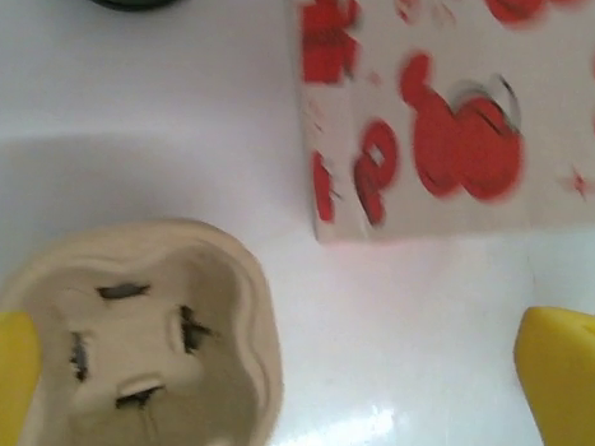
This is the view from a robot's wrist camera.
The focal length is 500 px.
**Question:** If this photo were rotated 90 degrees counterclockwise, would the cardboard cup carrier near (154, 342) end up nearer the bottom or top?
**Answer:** Bottom

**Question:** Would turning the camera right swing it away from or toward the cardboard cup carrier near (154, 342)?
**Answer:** Away from

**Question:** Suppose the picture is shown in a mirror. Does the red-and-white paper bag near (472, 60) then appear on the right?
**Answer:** No

